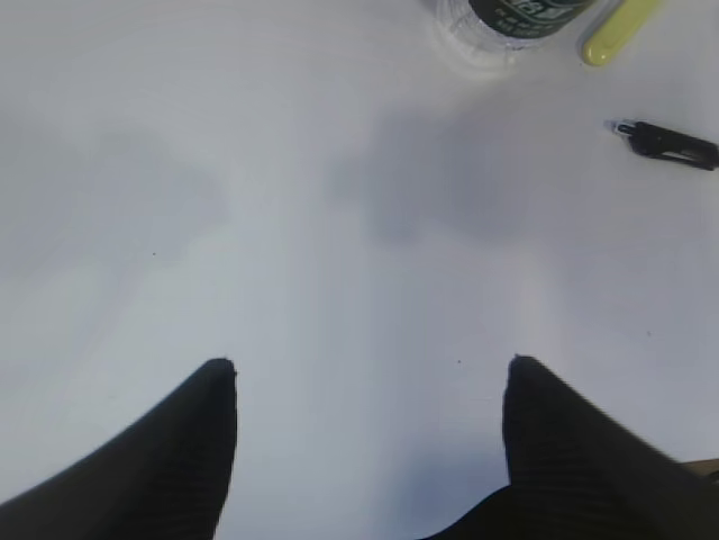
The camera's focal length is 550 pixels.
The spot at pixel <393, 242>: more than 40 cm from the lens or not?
No.
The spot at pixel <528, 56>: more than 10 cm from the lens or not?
Yes.
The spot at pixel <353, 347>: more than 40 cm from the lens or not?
No.
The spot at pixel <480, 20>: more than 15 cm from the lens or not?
Yes.
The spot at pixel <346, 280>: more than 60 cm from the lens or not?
No.
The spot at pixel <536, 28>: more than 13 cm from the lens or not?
Yes.
